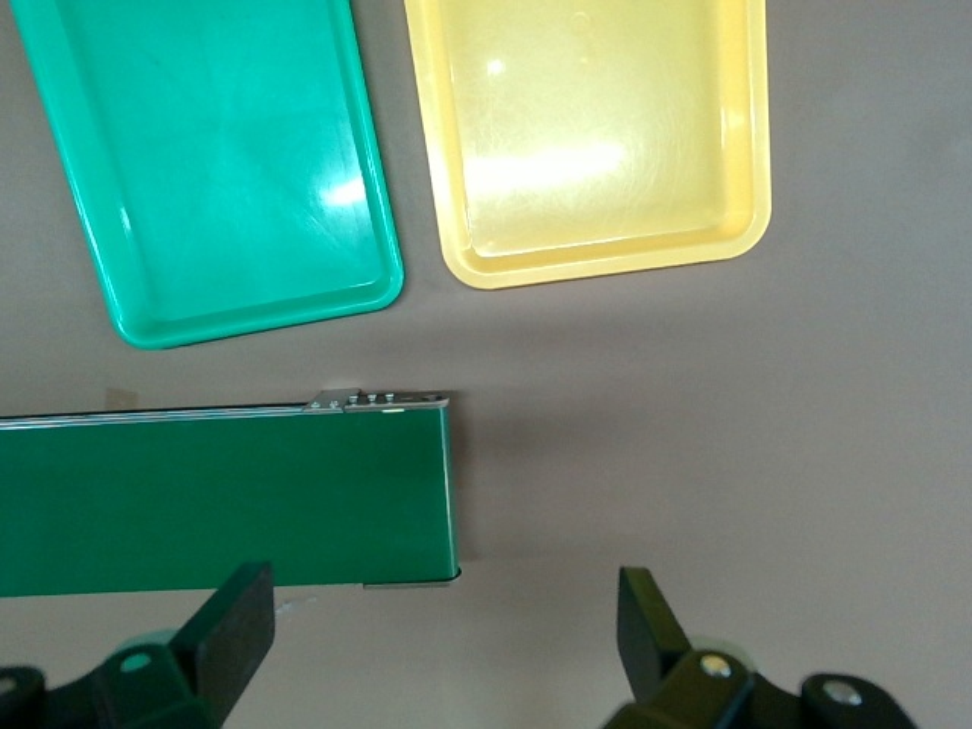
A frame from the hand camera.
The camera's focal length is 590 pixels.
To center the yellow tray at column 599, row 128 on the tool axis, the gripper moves 10.3 centimetres right and 21.7 centimetres up.
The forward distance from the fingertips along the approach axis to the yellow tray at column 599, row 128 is 34.1 centimetres.
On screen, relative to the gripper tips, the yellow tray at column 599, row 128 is higher.
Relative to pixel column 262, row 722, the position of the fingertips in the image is higher.
